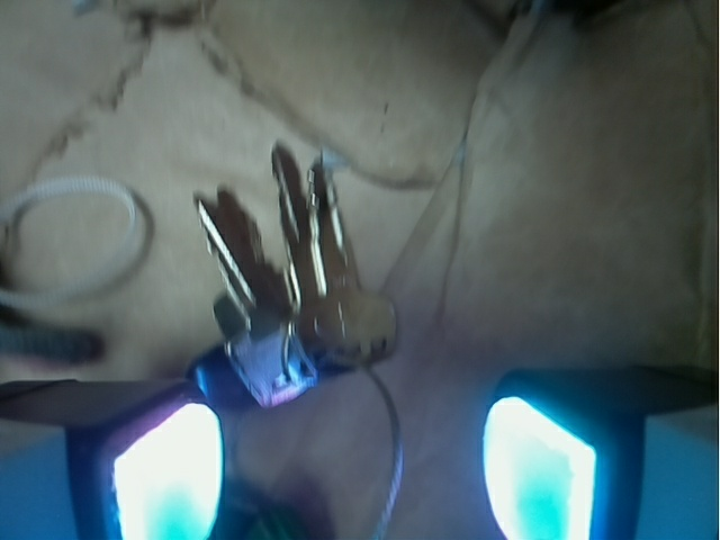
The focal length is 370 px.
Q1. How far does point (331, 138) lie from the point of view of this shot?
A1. 3.8 in

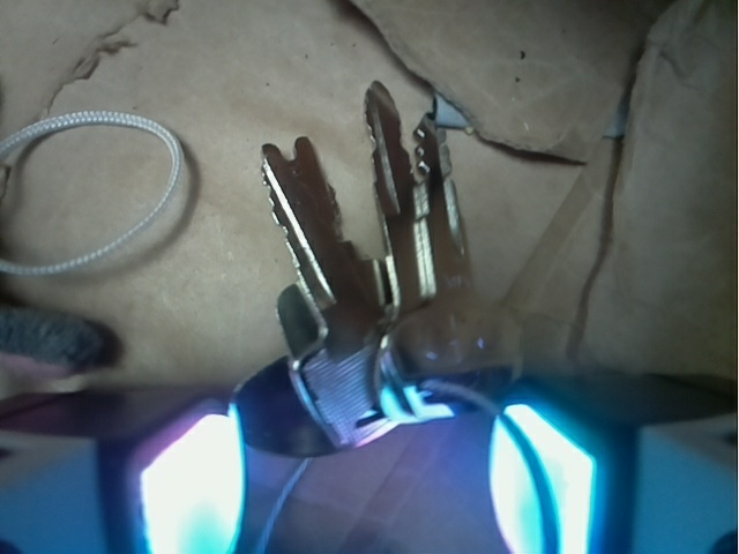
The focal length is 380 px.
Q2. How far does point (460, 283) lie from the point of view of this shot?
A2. 2.8 in

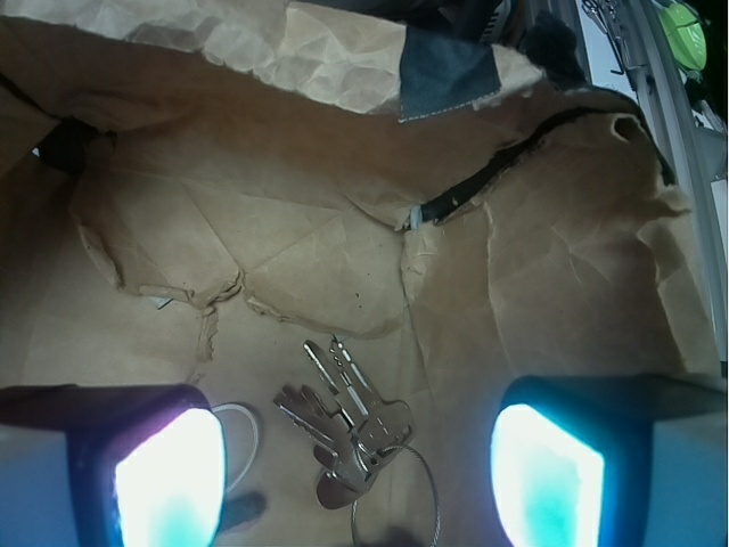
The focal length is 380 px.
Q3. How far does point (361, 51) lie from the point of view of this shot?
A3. 3.0 in

